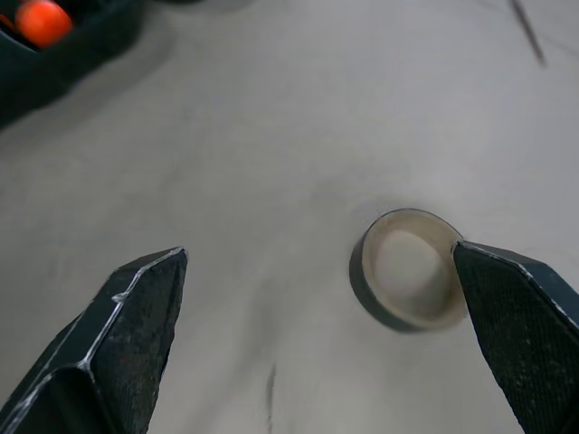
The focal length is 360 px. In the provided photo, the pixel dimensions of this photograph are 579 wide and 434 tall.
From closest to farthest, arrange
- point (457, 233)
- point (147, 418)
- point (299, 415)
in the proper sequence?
point (147, 418), point (299, 415), point (457, 233)

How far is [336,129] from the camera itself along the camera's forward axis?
18.3 cm

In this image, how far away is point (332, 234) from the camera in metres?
0.16

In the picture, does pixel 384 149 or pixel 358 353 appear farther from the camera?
pixel 384 149

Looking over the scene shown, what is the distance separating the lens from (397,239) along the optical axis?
0.530ft

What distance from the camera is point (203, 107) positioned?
0.594ft

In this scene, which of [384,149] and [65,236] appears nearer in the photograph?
[65,236]

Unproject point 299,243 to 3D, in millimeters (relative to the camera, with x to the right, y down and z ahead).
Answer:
(7, 12, 158)

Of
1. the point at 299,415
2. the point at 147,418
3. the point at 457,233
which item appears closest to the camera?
the point at 147,418

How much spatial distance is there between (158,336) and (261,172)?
103 mm

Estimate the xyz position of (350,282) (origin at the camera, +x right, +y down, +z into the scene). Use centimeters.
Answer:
(2.8, 2.8, 15.4)

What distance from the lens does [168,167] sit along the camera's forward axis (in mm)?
166

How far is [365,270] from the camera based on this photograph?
0.15m

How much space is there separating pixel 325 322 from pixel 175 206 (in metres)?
0.08

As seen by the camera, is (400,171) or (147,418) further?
(400,171)

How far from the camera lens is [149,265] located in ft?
0.26

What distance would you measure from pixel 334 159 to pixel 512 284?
0.11 meters

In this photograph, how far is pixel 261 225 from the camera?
6.28 inches

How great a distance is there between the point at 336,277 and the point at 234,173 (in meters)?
0.07

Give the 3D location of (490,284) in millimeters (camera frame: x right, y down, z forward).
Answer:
(49, 16, 85)

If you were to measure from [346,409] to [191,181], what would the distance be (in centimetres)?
11.5

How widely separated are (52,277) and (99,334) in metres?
0.10

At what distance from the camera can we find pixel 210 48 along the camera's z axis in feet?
0.64
